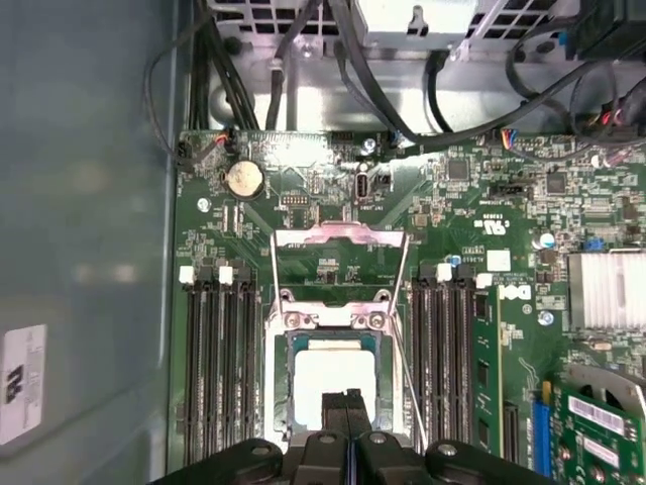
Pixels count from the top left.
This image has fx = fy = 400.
please estimate depth for the cpu
8.4 in
please estimate depth for the coin battery
8.8 in
Would a 1.8 in slot accommodate the coin battery widthwise?
yes
what's the real distance the coin battery at pixel [243, 181] to the cpu at pixel [332, 377]
4.6 in
